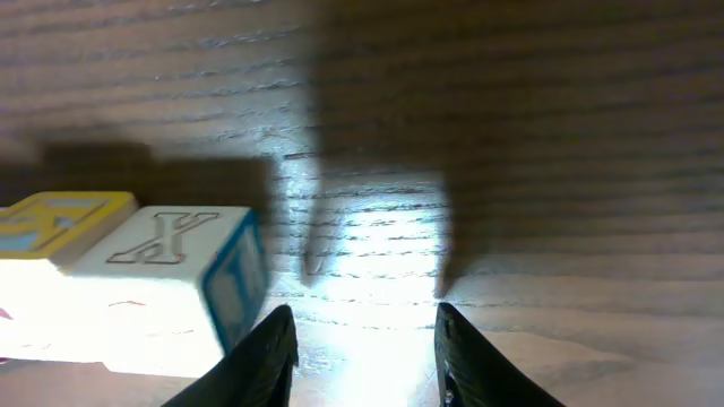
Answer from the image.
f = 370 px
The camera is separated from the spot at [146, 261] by 7.6 centimeters.
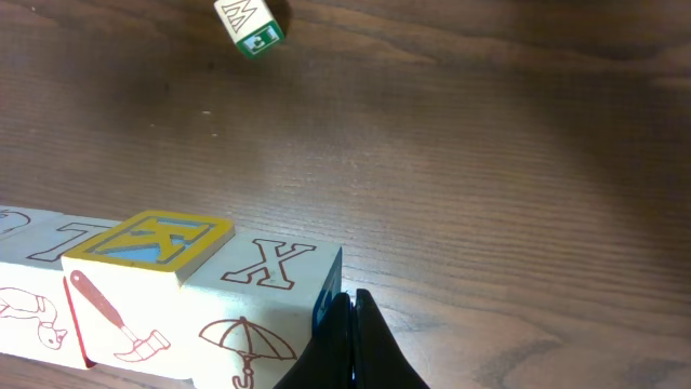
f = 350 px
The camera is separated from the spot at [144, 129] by 26.1 centimeters.
